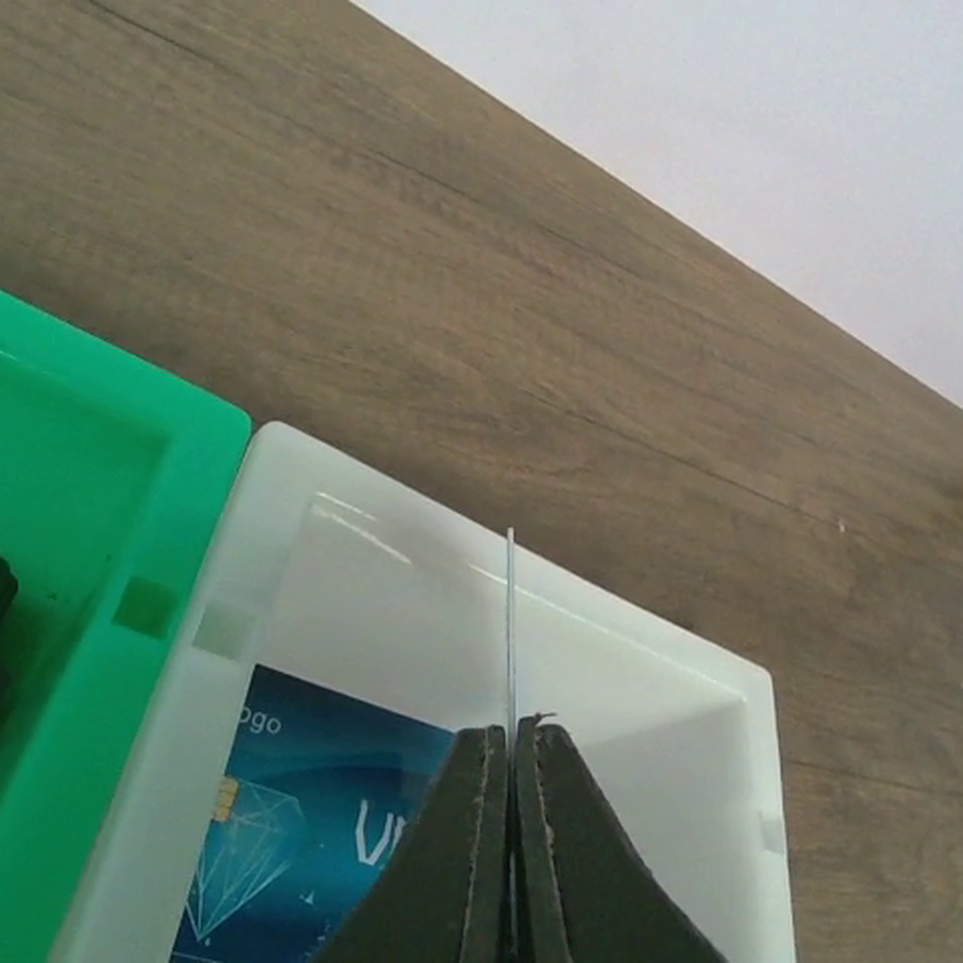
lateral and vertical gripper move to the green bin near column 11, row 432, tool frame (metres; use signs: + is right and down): [-0.07, -0.03]
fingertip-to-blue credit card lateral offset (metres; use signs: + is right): -0.04
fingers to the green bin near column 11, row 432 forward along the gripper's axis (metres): 0.03
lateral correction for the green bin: left
